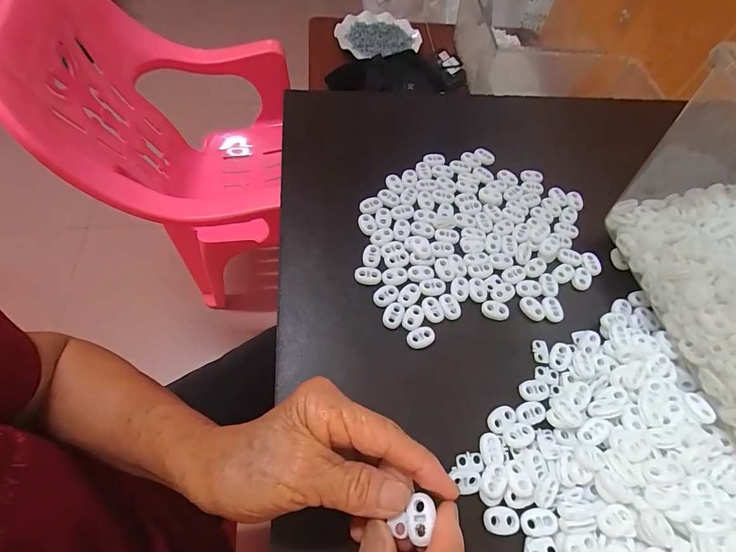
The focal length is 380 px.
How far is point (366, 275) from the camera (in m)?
0.315
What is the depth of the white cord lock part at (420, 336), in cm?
29.5
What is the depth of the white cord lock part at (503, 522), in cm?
24.2
